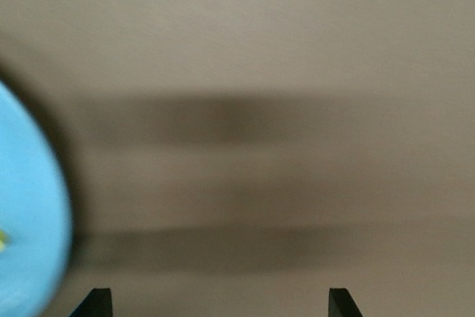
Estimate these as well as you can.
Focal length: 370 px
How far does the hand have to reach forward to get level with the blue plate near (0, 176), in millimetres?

46 millimetres

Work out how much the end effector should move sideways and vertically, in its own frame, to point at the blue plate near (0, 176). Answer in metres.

0.128 metres left, 0.048 metres up

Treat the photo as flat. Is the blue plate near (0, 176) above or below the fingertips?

above

